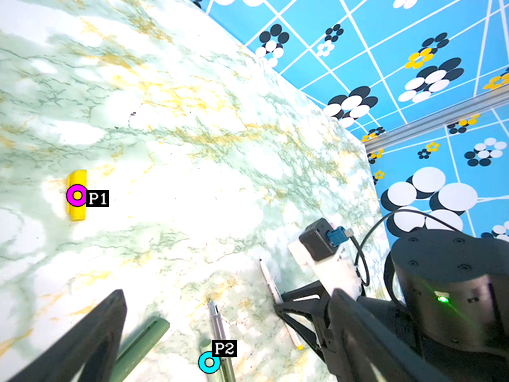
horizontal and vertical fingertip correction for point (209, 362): Left: 0.016 meters; down: 0.165 meters
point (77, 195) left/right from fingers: Left: 0.129 meters
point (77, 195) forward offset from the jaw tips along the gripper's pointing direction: 0.100 meters
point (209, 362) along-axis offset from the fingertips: 0.053 meters
